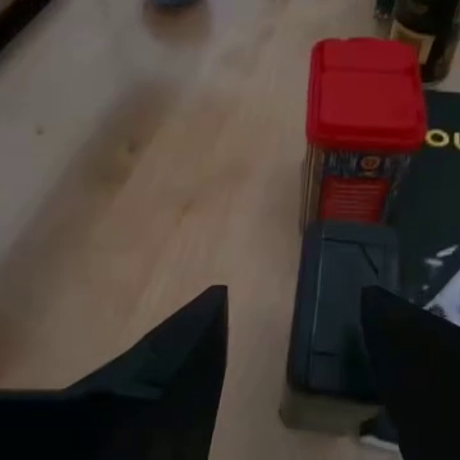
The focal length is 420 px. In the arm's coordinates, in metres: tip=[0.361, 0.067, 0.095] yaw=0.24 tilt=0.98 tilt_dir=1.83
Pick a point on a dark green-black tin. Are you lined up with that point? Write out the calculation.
Dark green-black tin: at (344, 307)
Spot straight below the gripper: (294, 327)
Gap right in the picture ≈ 0.016 m
Gap up in the picture ≈ 0.005 m
Picture right, in the arm's axes = (cos(yaw), sin(yaw)) = (cos(0.24), sin(0.24)) = (0.971, 0.238)
Picture up, in the arm's axes = (-sin(yaw), cos(yaw)) = (-0.238, 0.971)
Move = gap right · picture right + gap up · picture up = 0.016 · (0.971, 0.238) + 0.005 · (-0.238, 0.971) = (0.014, 0.009) m
Goal = tip + move = (0.361, 0.067) + (0.014, 0.009) = (0.375, 0.076) m
Distance to move = √(0.014² + 0.009²) = 0.017 m
Lined up (within 0.02 m)? 0.017 < 0.02, so yes
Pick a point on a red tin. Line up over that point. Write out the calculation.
Red tin: at (364, 122)
Spot straight below the gripper: (294, 327)
Gap right in the picture ≈ 0.032 m
Gap up in the picture ≈ 0.083 m
Picture right, in the arm's axes = (cos(yaw), sin(yaw)) = (cos(0.24), sin(0.24)) = (0.971, 0.238)
Picture up, in the arm's axes = (-sin(yaw), cos(yaw)) = (-0.238, 0.971)
Move = gap right · picture right + gap up · picture up = 0.032 · (0.971, 0.238) + 0.083 · (-0.238, 0.971) = (0.011, 0.088) m
Goal = tip + move = (0.361, 0.067) + (0.011, 0.088) = (0.372, 0.155) m
Distance to move = √(0.011² + 0.088²) = 0.089 m
Lined up already (within 0.02 m)? 0.089 ≥ 0.02, so no
